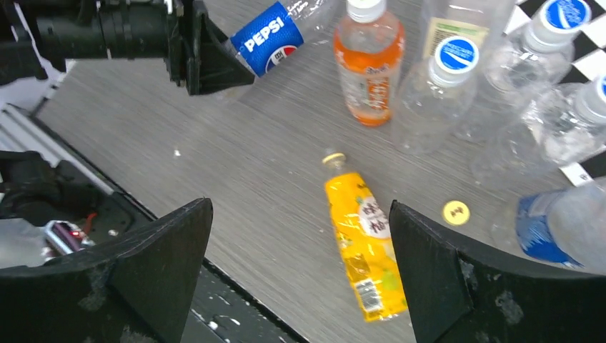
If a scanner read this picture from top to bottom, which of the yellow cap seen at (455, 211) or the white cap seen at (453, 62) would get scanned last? The yellow cap.
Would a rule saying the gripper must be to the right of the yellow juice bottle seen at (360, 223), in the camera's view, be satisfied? No.
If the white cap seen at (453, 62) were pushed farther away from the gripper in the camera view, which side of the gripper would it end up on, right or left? Right.
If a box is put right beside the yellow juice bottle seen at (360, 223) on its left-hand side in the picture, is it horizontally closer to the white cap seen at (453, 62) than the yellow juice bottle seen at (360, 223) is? No.
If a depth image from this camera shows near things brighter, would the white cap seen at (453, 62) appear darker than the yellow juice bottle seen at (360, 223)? No.
